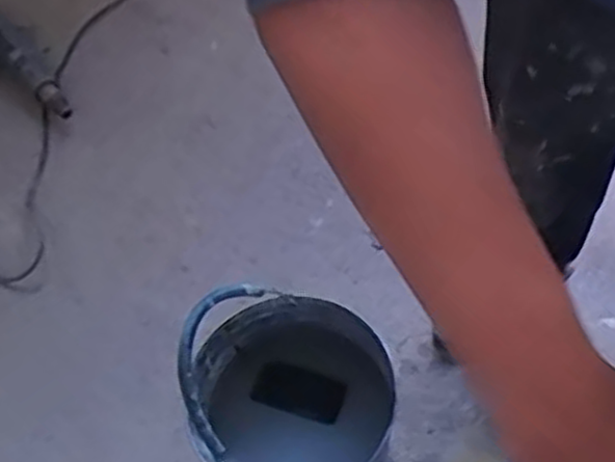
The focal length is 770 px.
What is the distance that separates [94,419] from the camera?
134.1cm

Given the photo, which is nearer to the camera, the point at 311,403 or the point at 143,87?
the point at 311,403

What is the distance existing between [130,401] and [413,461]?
1.650 ft

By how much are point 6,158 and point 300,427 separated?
33.75 inches

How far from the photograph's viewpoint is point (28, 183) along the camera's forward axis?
60.47 inches

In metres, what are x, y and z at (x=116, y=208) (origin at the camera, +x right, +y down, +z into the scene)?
(-0.365, -0.040, 1.526)

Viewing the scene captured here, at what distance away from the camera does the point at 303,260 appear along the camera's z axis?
56.77 inches

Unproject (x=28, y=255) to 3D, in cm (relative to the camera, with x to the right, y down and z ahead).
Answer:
(-51.5, 5.0, 147.2)

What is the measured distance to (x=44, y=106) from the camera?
1.61 meters

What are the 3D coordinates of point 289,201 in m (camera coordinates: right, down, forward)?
(-0.033, -0.054, 1.510)

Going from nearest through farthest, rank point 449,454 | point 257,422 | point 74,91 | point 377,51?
1. point 377,51
2. point 257,422
3. point 449,454
4. point 74,91

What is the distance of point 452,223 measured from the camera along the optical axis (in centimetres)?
35.7

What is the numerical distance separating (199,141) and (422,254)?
4.244 feet

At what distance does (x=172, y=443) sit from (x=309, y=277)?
0.38 m

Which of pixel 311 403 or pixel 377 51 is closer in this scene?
pixel 377 51

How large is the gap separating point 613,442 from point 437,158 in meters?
0.15

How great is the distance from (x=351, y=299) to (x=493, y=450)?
0.36 metres

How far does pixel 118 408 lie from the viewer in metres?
1.34

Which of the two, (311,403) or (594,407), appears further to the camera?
(311,403)

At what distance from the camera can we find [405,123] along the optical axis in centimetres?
36.1

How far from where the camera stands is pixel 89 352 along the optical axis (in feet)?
4.58

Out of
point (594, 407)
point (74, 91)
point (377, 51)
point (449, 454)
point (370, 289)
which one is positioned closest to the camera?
point (594, 407)

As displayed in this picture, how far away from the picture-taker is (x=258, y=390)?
44.12 inches
